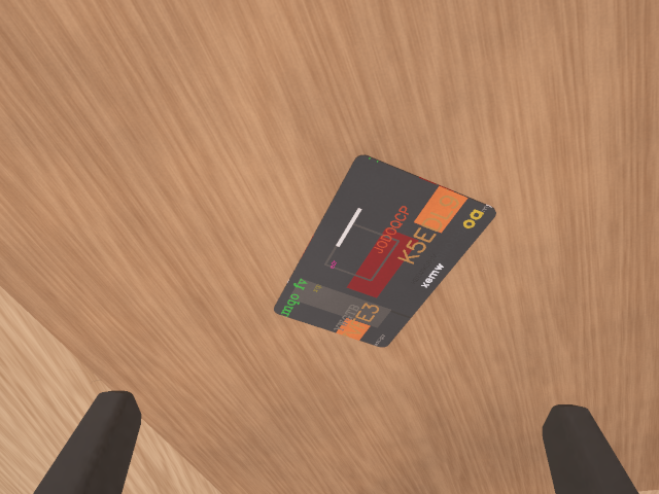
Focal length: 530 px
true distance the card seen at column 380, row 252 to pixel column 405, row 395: 0.10 m
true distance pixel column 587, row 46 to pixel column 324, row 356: 0.16 m
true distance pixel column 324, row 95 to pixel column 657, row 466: 0.28 m
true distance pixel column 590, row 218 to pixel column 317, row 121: 0.10 m
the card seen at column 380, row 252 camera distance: 0.20 m
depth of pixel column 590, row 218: 0.18 m
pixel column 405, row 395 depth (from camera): 0.26 m
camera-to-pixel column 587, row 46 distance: 0.15 m
